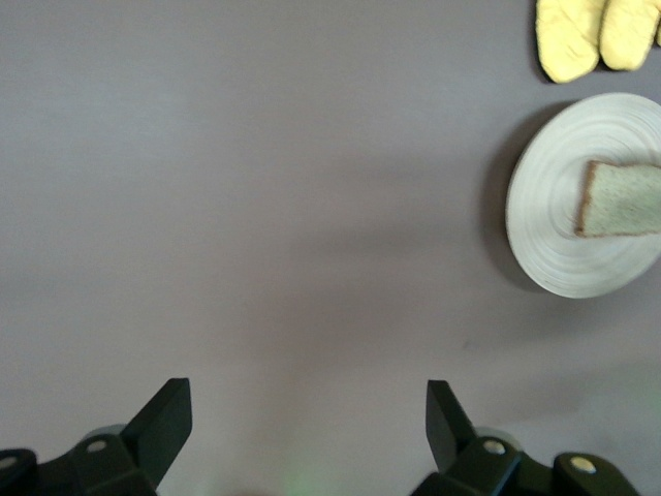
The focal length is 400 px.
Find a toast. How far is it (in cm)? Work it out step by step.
Pixel: (619, 198)
Opposite edges: (618, 166), (618, 236)
Size in the image = 236 - 166 = 70 px
True size ≈ 10.5 cm
Distance = focal length × true size / size in the image = 400 × 10.5 / 70 = 60.0 cm
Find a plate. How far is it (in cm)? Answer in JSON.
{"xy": [554, 243], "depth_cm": 61.5}
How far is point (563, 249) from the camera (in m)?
0.62
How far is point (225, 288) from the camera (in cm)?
56.1
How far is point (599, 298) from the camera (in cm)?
68.7
